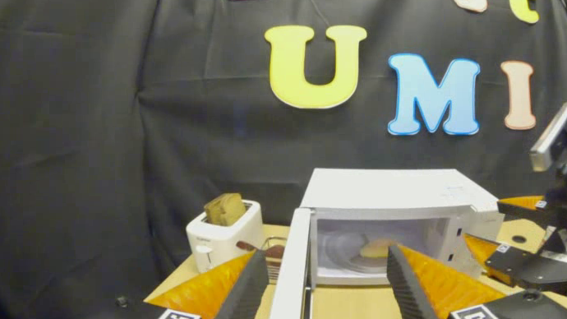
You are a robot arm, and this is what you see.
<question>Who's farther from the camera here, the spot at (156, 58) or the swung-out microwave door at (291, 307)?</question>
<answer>spot at (156, 58)</answer>
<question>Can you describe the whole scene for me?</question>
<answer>A white microwave with its door open stands on a pale tabletop, with a white toaster holding bread to its left. Behind them hangs a dark cloth with large colourful letters on it. Orange and black gripper fingers reach in from the bottom of the view.</answer>
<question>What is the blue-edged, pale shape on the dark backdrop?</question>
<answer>It is a large decorative letter M.</answer>
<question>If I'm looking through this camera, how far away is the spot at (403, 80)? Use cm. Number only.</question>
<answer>76.9</answer>
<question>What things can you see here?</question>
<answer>I can see a microwave, a toaster with bread in it, colourful letters, a dark cloth backdrop, a pale tabletop and orange and black gripper fingers.</answer>
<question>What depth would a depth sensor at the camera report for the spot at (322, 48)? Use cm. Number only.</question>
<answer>79.6</answer>
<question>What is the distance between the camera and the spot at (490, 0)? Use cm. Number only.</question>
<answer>62.3</answer>
